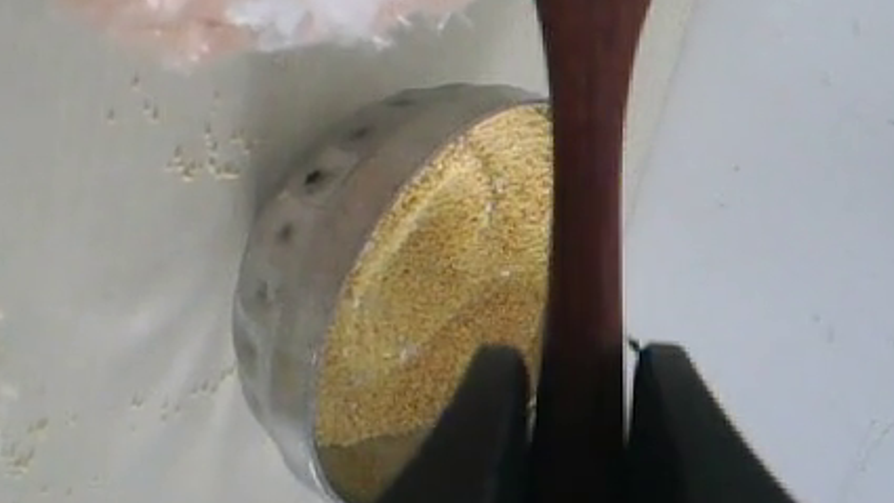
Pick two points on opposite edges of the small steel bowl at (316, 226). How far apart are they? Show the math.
True size: about 10.9 cm
Edge pixels: (275, 440), (432, 89)
Size in pixels = sqrt((432 - 275)^2 + (440 - 89)^2) = 385 px
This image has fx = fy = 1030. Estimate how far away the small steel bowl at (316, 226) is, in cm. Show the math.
Distance = focal length * true size / size in pixels = 1030 * 10.9 / 385 = 29.2 cm
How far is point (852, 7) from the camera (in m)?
0.480
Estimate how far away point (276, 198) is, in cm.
29.8
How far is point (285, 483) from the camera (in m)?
0.370
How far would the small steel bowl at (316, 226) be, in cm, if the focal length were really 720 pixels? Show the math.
Distance = focal length * true size / size in pixels = 720 * 10.9 / 385 = 20.4 cm
